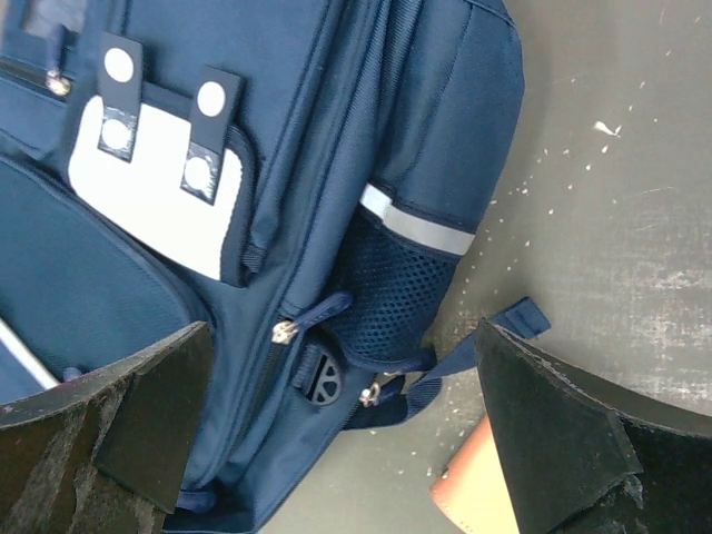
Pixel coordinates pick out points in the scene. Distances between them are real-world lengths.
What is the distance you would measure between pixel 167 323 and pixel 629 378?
0.24 meters

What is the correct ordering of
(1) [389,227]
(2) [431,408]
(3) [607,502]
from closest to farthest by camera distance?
(3) [607,502] → (1) [389,227] → (2) [431,408]

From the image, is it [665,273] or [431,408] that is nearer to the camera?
[665,273]

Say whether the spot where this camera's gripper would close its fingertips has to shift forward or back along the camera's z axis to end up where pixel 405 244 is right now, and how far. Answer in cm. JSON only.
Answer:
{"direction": "forward", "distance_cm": 4.2}

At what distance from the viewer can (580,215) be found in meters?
0.23

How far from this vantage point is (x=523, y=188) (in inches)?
9.54

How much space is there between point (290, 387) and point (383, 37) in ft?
0.58

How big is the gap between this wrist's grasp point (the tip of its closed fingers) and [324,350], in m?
0.07

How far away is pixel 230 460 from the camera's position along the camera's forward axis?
25.8 cm

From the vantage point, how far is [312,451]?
0.766ft

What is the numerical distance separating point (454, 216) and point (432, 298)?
0.04 m

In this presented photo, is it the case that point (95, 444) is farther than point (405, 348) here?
No

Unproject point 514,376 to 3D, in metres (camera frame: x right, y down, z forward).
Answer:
(0.042, 0.028, 0.115)

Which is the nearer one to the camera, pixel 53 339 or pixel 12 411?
pixel 12 411

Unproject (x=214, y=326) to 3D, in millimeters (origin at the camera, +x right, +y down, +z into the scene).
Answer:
(-71, 28, 219)

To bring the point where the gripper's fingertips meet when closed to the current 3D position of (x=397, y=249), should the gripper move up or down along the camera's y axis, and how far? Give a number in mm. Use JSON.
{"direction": "up", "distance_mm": 30}

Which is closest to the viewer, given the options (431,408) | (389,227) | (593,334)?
(389,227)

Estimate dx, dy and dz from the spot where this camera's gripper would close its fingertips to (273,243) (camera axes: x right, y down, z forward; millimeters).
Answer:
(-34, -33, 50)

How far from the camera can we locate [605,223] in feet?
0.74

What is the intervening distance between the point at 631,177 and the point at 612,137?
2.3cm

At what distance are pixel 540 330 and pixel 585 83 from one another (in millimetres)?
134

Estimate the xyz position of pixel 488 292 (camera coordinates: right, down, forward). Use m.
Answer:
(0.076, 0.012, 0.250)

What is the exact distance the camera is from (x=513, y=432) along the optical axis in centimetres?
11.5

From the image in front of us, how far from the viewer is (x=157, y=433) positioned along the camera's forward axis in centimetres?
10.4

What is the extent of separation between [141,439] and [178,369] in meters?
0.02

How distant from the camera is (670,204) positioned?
21.3 centimetres

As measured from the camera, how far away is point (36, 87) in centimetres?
25.8
